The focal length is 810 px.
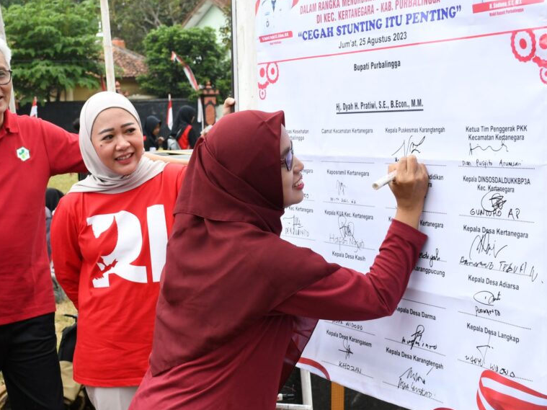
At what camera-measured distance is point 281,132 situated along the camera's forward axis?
2162 millimetres

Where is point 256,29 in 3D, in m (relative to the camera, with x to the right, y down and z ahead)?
(-0.06, -0.65, 2.99)

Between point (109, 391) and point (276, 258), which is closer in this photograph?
point (276, 258)

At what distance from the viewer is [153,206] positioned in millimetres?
2981

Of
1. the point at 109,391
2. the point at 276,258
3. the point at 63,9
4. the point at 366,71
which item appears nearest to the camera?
the point at 276,258

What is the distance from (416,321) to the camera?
7.85 ft

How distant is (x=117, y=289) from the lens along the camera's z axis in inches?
116

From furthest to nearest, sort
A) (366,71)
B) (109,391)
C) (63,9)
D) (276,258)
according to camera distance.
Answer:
(63,9) > (109,391) > (366,71) > (276,258)

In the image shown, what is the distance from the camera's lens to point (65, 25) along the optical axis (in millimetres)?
31065

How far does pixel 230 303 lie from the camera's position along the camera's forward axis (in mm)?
2147

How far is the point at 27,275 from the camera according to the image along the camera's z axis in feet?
10.7

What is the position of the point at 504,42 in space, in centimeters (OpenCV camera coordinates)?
(58, -41, 208)

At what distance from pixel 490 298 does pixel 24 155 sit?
2.01 metres

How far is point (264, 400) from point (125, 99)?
136cm

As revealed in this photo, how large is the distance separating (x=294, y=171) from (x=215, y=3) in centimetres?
4348

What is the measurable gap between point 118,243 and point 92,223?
14 cm

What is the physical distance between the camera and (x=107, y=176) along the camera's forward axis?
3018mm

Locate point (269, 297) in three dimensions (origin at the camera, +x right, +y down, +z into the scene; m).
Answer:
(-0.01, 0.24, 2.12)

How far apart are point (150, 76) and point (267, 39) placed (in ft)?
110

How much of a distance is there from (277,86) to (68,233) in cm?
98

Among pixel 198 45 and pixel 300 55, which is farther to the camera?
pixel 198 45

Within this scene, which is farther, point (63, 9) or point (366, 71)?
point (63, 9)

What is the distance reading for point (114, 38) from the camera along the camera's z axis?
50.2 metres
